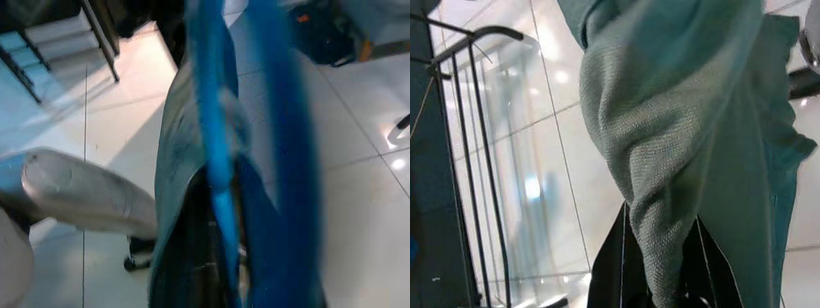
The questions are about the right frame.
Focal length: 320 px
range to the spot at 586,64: 3.3 inches
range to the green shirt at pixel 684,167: 2.8 inches
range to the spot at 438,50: 48.4 inches
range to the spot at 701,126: 2.8 inches
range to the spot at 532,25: 40.0 inches
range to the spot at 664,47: 3.2 inches
